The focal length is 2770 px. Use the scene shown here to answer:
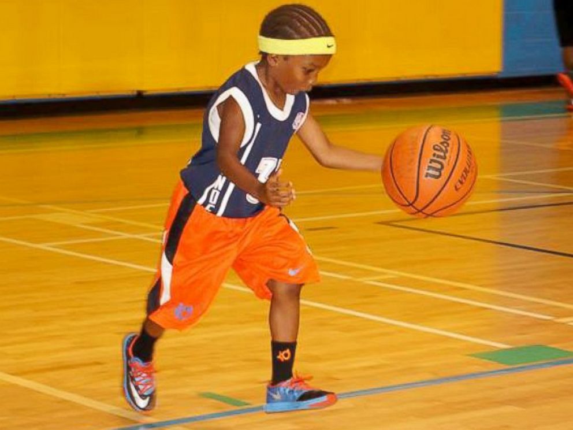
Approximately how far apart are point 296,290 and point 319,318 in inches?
104

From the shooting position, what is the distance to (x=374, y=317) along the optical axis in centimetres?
1160

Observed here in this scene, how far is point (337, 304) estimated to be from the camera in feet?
39.6

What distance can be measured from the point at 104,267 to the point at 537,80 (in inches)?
733

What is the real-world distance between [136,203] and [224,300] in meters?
5.06

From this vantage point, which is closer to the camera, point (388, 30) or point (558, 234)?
point (558, 234)

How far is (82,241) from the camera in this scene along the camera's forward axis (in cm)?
1498

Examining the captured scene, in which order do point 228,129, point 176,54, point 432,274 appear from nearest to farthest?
point 228,129 < point 432,274 < point 176,54

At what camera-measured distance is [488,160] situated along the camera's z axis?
20912 mm

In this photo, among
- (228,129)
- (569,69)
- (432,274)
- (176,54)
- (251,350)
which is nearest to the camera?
(228,129)

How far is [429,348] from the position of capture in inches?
416

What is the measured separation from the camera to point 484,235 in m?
15.2

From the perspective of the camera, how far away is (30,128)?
2425 centimetres

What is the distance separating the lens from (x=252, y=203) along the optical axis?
8.86 m

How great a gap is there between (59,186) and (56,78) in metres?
7.29

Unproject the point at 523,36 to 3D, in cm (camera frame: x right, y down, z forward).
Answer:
(266, -200, 3107)

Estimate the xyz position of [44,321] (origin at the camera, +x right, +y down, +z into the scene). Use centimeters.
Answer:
(-100, 44, 1141)

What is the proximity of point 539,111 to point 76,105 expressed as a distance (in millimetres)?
4593

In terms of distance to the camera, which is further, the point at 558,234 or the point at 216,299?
the point at 558,234

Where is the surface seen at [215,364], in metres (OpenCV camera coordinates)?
(-0.26, 0.55, 10.10)

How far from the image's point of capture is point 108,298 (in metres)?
12.3

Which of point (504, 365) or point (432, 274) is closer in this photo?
point (504, 365)

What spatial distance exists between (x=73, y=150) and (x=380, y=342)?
11154 mm
